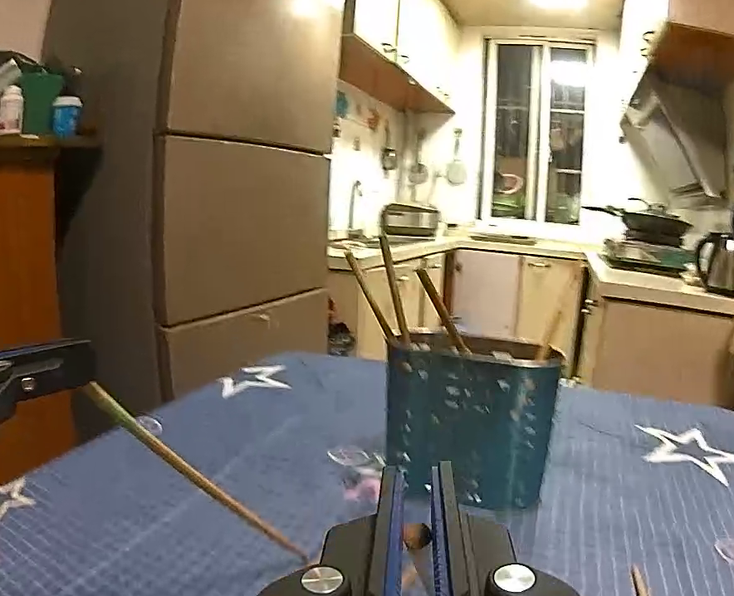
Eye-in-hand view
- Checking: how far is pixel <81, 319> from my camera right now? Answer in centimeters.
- Roughly 101 cm from the viewpoint.
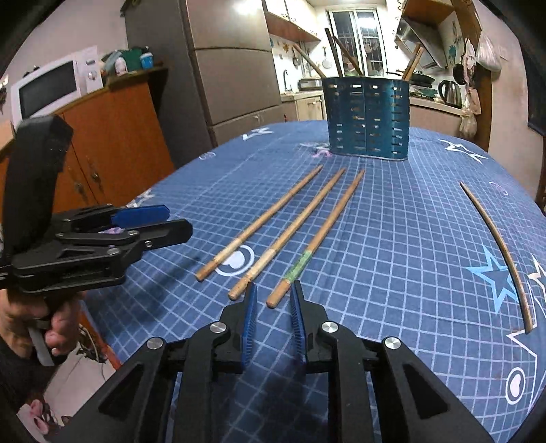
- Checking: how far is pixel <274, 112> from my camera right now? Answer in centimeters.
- Roughly 103 cm from the viewpoint.
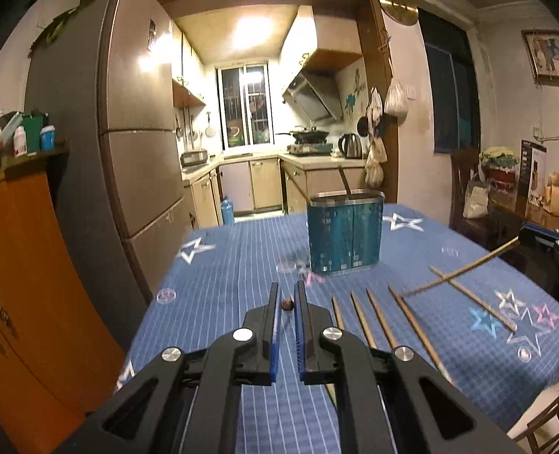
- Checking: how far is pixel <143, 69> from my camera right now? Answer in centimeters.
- Roughly 62 cm from the viewpoint.
